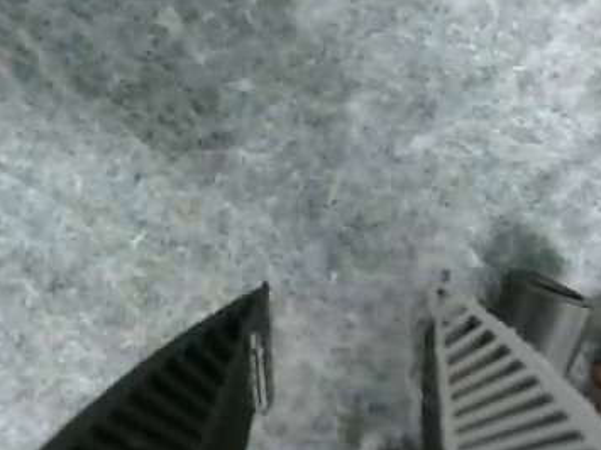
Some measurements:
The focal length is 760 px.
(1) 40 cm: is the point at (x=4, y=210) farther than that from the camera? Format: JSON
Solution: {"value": false}
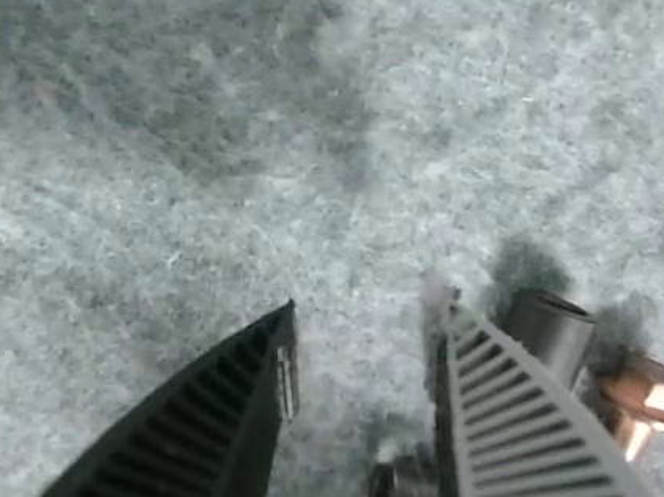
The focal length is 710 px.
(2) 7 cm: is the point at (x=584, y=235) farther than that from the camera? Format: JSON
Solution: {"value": true}
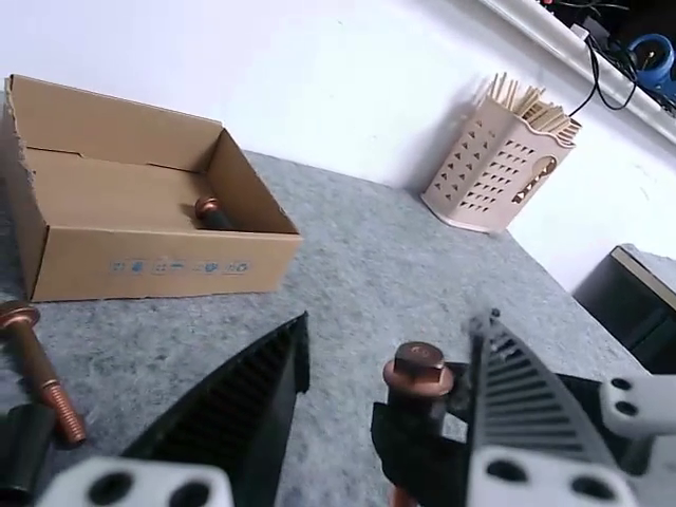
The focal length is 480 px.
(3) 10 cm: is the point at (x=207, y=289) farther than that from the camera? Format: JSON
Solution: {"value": true}
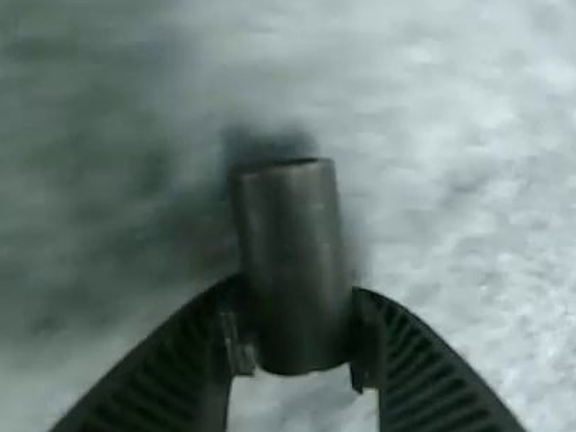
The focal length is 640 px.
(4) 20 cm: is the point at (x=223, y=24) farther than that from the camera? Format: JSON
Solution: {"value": false}
